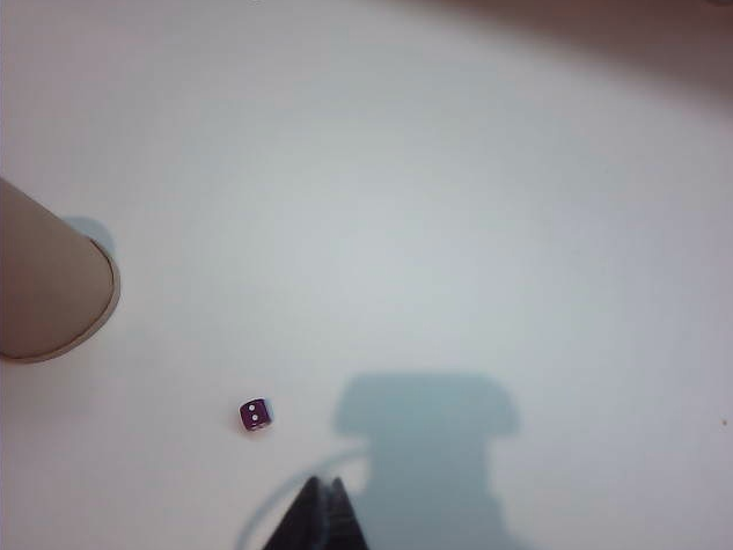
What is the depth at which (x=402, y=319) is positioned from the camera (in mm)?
287

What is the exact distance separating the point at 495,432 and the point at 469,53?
253 mm

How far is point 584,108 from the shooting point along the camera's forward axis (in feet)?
1.137

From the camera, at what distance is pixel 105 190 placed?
317 millimetres

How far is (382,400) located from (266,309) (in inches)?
3.12

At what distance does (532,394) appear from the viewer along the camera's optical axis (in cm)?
27.1

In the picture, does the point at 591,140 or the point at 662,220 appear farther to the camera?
the point at 591,140

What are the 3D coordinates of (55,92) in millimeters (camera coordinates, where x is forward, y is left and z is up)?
(346, 202, 119)

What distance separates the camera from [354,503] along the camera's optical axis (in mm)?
249

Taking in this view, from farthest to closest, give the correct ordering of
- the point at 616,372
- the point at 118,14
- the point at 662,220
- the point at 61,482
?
1. the point at 118,14
2. the point at 662,220
3. the point at 616,372
4. the point at 61,482

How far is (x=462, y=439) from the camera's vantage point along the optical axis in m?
0.261

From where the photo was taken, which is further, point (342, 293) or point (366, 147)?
point (366, 147)

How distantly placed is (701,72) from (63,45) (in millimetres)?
438

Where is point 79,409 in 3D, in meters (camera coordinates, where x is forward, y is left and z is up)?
(0.265, 0.143, -0.067)

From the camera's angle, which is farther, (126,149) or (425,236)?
(126,149)

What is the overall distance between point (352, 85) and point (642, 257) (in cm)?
21.1

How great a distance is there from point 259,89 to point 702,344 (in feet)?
1.001

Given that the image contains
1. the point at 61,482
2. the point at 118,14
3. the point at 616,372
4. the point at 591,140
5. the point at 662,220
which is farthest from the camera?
the point at 118,14

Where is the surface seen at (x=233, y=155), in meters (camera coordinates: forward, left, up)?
(0.328, 0.082, 0.074)

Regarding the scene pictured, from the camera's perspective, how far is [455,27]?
375 millimetres

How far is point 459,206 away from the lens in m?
0.316

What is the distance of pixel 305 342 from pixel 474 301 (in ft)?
0.313

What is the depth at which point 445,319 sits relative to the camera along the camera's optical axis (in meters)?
0.287
